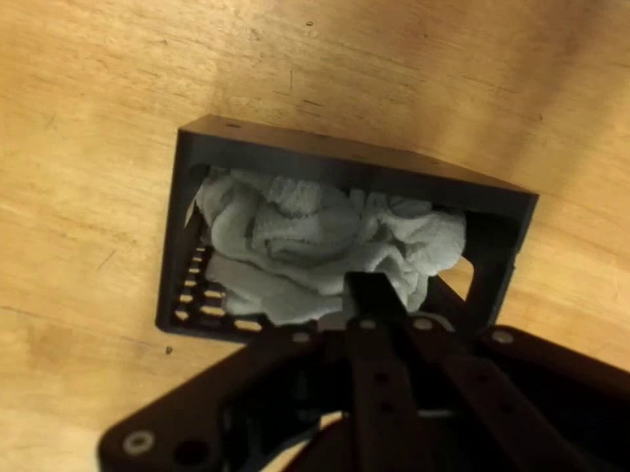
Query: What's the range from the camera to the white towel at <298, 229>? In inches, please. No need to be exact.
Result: ~8 in.
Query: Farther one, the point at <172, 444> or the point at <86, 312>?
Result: The point at <86, 312>.
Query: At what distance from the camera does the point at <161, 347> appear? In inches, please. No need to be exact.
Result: ~13 in.
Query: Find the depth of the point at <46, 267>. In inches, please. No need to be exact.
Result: ~12 in.
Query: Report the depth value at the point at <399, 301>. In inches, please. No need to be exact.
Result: ~6 in.
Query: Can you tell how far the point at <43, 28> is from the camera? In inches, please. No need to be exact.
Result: ~10 in.
